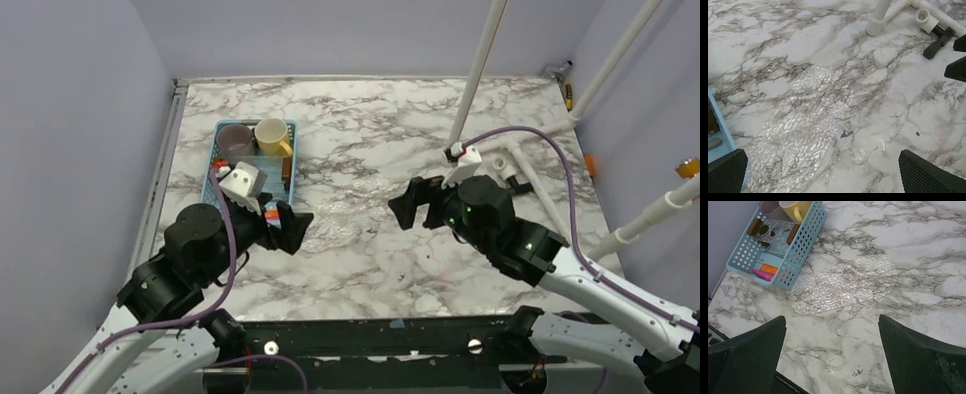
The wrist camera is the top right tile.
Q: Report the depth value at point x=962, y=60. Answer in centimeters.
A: About 25.0 cm
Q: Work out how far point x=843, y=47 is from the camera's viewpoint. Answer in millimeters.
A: About 590 mm
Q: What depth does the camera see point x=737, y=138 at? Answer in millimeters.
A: About 425 mm
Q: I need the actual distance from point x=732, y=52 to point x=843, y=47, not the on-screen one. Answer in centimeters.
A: About 23.4 cm
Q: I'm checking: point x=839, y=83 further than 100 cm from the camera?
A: No
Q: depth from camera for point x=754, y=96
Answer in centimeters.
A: About 47.5 cm
